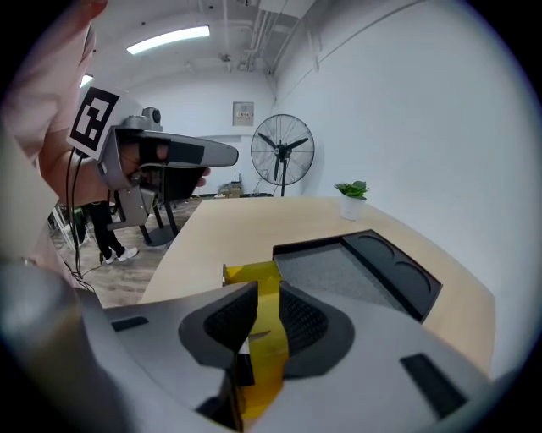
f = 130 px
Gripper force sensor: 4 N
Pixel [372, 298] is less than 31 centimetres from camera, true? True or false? true
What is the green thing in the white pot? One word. Plant
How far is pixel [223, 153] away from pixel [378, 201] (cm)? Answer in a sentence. It comes to 87.7 centimetres.
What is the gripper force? The gripper force is 4 N.
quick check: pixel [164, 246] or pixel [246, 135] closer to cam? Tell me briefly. Pixel [164, 246], by the look of it.
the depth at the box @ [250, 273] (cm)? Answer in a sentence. The depth is 20.7 centimetres.
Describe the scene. A gripper with dark fingers is at a light wooden table, with a yellow object between its fingers and a black tray nearby. A potted plant sits at the far end of the table, and a large fan stands by the white wall. On the left, a hand holds another gripper device with a black-and-white square tag.
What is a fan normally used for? It is used to move air and keep people cool.
